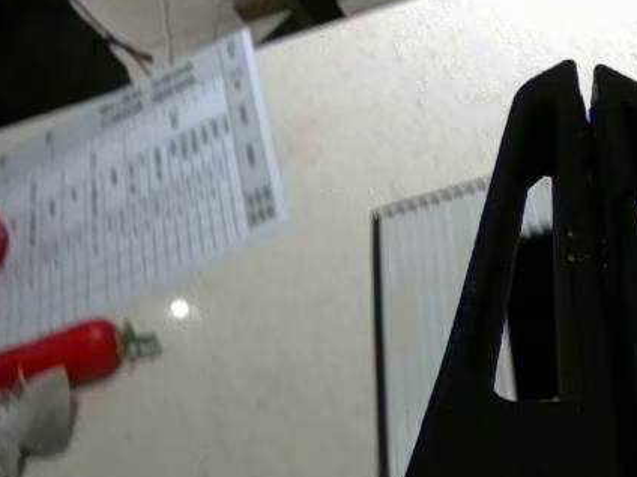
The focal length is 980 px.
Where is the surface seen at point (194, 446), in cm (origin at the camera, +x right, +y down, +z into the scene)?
(-6.6, 11.6, 58.4)

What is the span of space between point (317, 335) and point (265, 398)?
4.5cm

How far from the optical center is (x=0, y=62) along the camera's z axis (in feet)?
3.51

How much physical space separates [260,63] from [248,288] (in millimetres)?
203

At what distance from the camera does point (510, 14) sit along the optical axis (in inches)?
25.66

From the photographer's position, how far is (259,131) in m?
0.71

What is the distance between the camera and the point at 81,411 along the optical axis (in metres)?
0.64

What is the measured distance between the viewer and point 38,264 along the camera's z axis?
73.7cm

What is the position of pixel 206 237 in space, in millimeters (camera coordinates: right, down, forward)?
(-70, -2, 673)

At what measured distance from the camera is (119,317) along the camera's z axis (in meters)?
0.67

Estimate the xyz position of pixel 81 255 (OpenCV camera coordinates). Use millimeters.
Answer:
(-158, 10, 720)

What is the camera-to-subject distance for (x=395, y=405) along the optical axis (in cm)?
36.3

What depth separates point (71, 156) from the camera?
2.599 feet

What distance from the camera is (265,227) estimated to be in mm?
653
